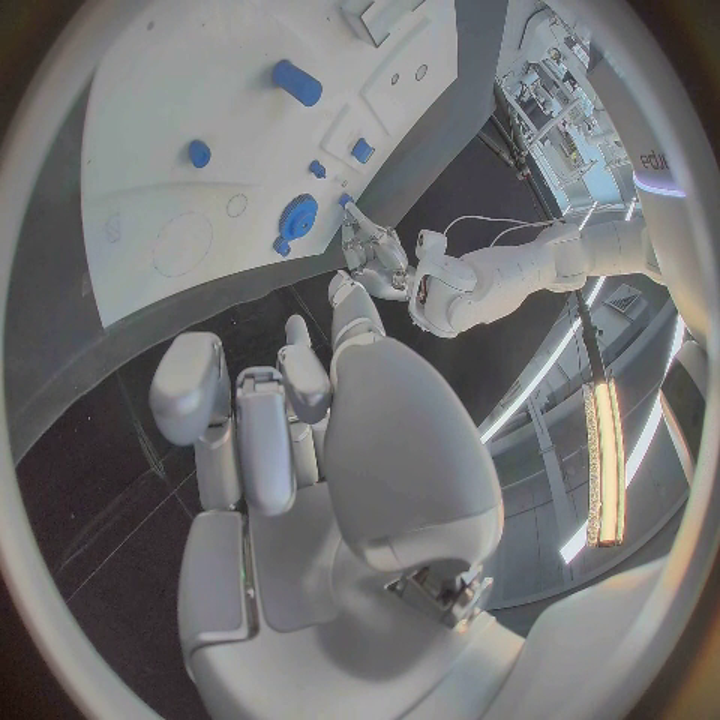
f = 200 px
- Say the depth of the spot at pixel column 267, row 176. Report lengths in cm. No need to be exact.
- ~16 centimeters
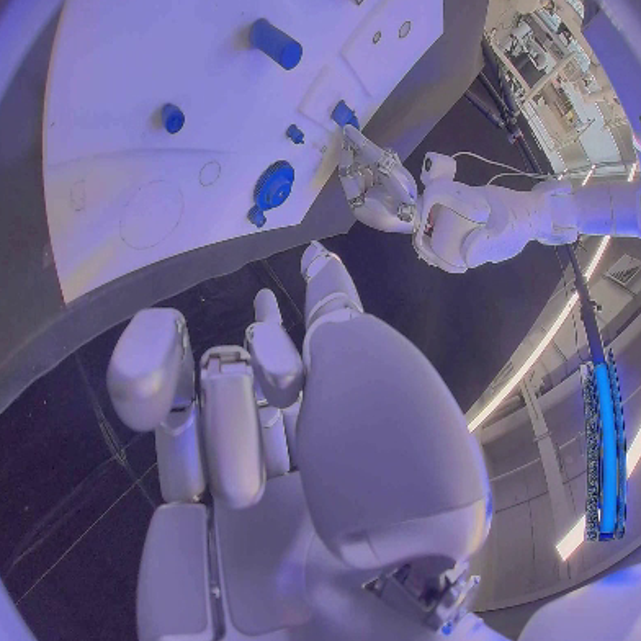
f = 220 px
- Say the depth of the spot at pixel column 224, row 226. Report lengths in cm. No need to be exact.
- ~26 centimeters
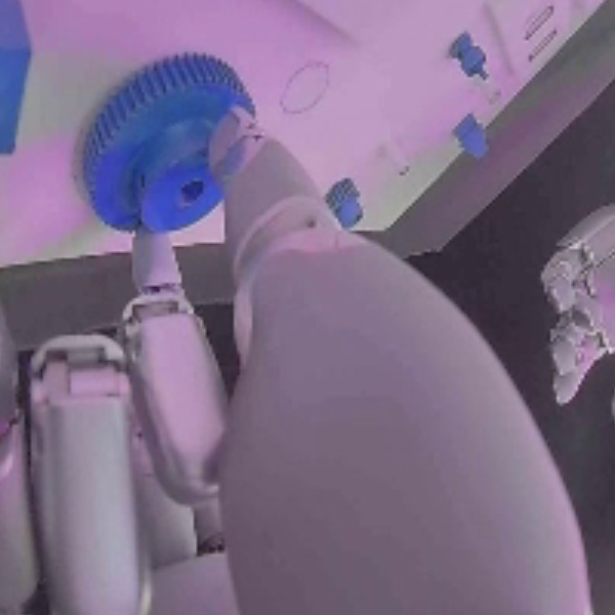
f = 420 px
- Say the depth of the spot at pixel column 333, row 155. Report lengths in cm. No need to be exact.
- ~22 centimeters
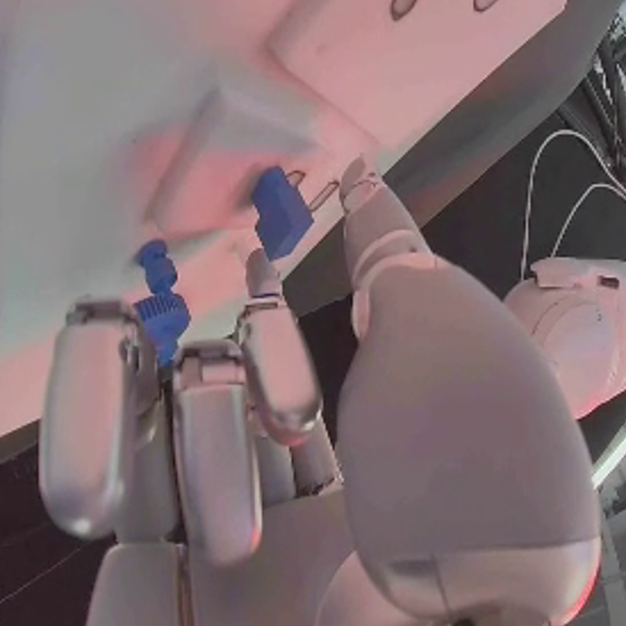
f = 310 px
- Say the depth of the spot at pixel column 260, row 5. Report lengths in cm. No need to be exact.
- ~6 centimeters
